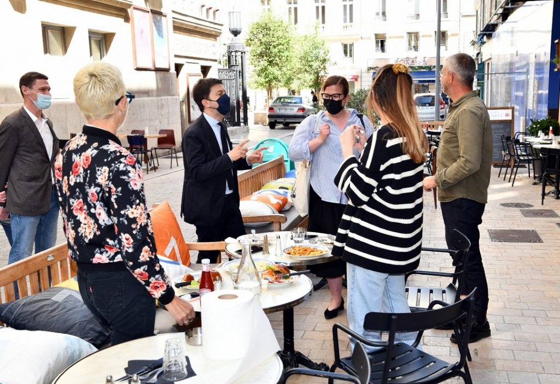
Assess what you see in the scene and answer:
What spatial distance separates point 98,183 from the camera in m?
2.39

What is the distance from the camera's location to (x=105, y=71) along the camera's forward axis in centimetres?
245

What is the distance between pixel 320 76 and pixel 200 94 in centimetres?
3709

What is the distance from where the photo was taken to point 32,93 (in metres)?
5.05

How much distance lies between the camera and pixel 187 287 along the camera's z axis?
3.56 m

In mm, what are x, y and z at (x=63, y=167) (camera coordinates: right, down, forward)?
(-898, -102, 2496)

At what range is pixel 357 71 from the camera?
48.4 metres

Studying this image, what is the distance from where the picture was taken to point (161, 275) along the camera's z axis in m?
2.47

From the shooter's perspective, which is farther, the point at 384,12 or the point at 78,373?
the point at 384,12

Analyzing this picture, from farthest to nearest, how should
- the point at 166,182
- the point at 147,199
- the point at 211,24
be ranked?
the point at 211,24, the point at 166,182, the point at 147,199

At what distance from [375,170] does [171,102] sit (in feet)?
57.0

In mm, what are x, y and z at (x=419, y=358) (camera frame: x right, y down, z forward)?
(693, 828, 3002)

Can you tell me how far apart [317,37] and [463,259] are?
39259mm

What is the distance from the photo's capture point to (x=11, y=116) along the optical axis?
503 centimetres

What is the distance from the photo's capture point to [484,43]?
34344 mm

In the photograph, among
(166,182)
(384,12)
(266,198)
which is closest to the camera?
(266,198)

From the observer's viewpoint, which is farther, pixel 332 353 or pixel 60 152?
pixel 332 353

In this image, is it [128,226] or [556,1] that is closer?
[128,226]

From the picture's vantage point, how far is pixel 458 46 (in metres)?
47.7

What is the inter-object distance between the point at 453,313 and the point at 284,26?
117 feet

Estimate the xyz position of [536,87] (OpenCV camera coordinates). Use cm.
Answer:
(650, -266, 1526)

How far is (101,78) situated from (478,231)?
9.90ft

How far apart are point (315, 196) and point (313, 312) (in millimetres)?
1019
